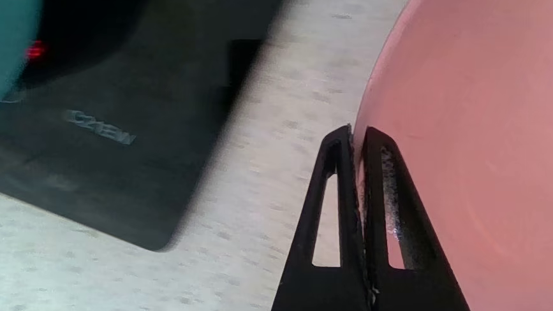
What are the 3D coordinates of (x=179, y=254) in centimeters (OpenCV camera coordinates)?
(-4.1, 4.3, 18.4)

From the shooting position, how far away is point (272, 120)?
0.158 meters

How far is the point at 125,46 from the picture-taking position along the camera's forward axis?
0.494ft

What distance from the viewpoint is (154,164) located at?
0.164 metres

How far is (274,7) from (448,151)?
8.3cm

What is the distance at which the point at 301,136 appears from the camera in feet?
0.525

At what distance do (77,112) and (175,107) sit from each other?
0.126ft

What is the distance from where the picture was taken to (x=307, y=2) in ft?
0.469

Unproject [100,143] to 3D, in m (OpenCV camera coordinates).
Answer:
(-0.066, -0.005, 0.164)

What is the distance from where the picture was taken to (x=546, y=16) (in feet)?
0.462

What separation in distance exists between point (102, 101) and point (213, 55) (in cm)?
4.6

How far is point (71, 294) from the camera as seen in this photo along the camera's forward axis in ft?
0.634

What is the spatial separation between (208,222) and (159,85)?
6.0 centimetres

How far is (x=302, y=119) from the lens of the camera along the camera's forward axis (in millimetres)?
158

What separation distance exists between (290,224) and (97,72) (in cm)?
9.4

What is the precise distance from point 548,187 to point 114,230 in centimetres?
17.8

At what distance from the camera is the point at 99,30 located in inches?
5.88

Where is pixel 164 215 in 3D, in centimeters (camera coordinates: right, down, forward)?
(-4.5, 2.4, 17.5)
